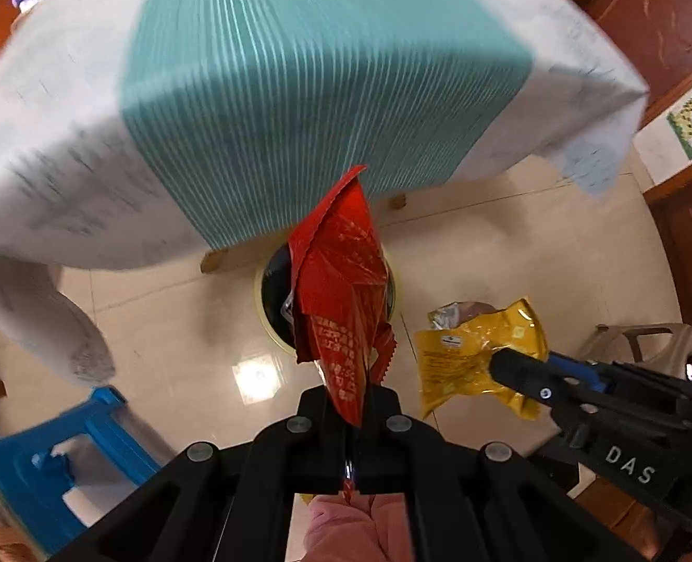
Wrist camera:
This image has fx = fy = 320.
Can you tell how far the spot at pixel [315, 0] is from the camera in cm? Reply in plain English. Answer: 12.4 centimeters or so.
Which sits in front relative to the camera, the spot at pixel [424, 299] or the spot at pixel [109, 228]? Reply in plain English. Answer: The spot at pixel [109, 228] is nearer the lens.
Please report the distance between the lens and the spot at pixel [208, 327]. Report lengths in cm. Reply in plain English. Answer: I'd estimate 69.7 centimeters.
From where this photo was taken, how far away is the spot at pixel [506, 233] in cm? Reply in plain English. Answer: About 87.4 centimeters from the camera.
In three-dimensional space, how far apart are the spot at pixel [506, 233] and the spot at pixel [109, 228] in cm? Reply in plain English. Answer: Estimated: 96.2 centimeters.
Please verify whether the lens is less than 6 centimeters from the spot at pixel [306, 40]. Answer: no
